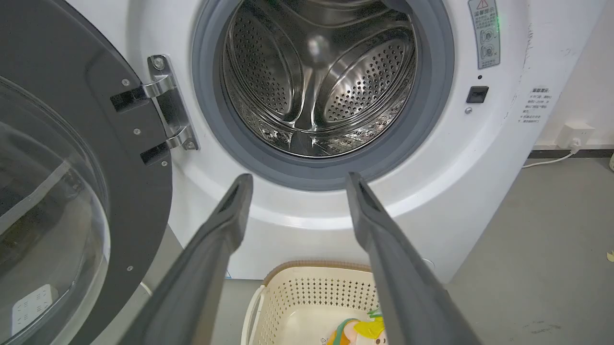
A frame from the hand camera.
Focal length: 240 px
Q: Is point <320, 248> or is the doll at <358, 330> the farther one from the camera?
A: point <320, 248>
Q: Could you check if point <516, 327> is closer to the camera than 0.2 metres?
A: no
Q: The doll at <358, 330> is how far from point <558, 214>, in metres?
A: approximately 0.790 metres
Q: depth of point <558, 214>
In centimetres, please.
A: approximately 69.9 centimetres
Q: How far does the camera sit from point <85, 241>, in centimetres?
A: approximately 26.3 centimetres
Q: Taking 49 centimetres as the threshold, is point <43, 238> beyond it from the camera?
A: no
